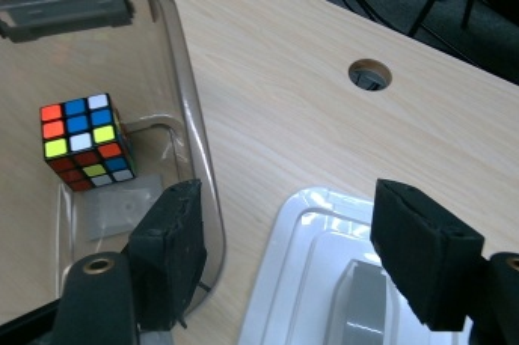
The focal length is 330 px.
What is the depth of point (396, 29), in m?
1.343
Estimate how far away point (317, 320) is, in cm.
25.5
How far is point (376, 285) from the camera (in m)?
0.241
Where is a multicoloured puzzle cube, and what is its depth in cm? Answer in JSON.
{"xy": [86, 146], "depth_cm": 25.2}
